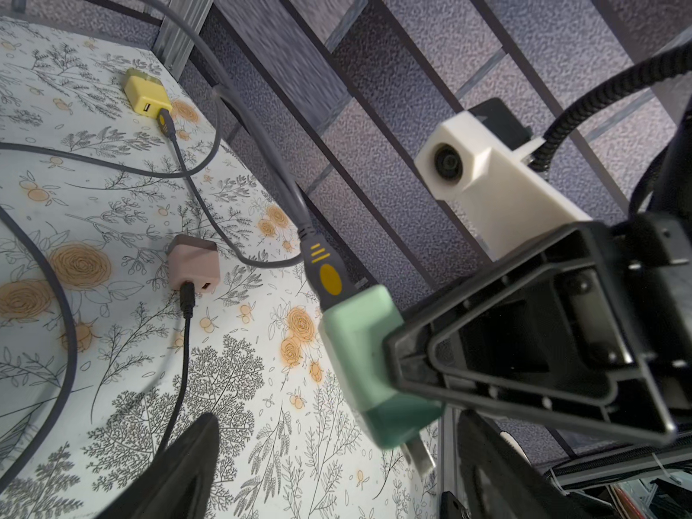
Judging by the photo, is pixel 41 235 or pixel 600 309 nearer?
pixel 600 309

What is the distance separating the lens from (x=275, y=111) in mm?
493

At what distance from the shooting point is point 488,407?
88 millimetres

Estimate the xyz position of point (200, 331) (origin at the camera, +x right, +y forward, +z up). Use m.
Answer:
(-0.134, 0.262, -0.062)

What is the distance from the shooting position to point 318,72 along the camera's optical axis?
17.73 inches

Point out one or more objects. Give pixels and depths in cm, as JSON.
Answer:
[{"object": "floral cloth", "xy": [5, 360], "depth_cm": 16.5}, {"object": "mint-green adapter", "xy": [364, 360], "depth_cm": 9.3}]

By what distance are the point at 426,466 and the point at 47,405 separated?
0.717ft

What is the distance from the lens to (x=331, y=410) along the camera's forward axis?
0.326 meters

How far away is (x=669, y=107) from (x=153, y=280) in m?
0.588

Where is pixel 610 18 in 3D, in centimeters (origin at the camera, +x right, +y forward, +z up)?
(29.9, 34.1, 25.6)

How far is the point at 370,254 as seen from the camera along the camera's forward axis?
0.531m

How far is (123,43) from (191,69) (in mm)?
123

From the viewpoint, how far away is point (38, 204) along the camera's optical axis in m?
0.219

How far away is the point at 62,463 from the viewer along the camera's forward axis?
16.1cm

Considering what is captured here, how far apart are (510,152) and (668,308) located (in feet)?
0.265

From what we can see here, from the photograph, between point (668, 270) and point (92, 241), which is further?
point (92, 241)

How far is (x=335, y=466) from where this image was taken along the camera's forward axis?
0.293 meters

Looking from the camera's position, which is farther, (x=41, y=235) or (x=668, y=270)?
(x=41, y=235)
